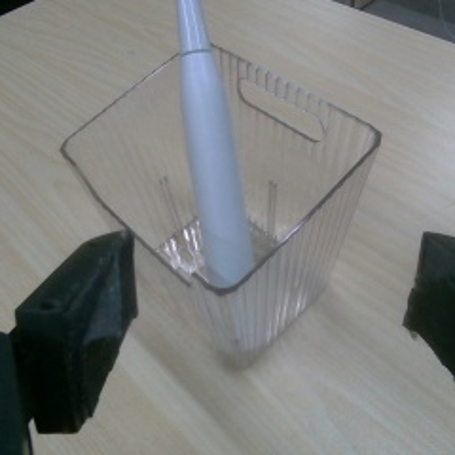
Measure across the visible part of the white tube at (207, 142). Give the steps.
Physical span ~ 2.3 cm
Opposite edges: (186, 146), (232, 138)
Span in the image = sqrt((232 - 186)**2 + (146 - 138)**2) = 47 px
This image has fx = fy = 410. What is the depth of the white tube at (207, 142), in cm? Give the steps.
Distance = focal length * physical span / span in the image = 410 * 2.3 / 47 = 20.1 cm
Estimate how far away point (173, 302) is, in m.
0.23
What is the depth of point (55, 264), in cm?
27.4
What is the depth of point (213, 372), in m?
0.23
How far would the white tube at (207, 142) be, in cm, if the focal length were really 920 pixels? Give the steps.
Distance = focal length * physical span / span in the image = 920 * 2.3 / 47 = 45.0 cm
